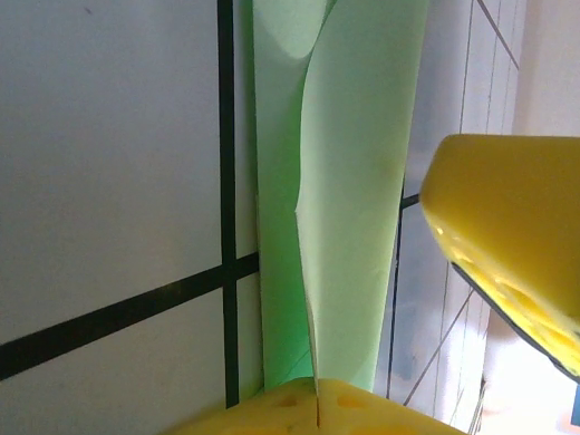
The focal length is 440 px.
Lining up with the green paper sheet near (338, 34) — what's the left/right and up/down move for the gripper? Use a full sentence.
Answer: Aiming the tool tip at the green paper sheet without moving forward requires 0.5 centimetres to the right and 7.0 centimetres up.
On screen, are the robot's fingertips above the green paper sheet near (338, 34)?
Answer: No.
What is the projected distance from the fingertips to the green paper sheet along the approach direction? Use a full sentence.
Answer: Only counting the approach direction, the green paper sheet is forward of the fingertip plane by 3.3 centimetres.
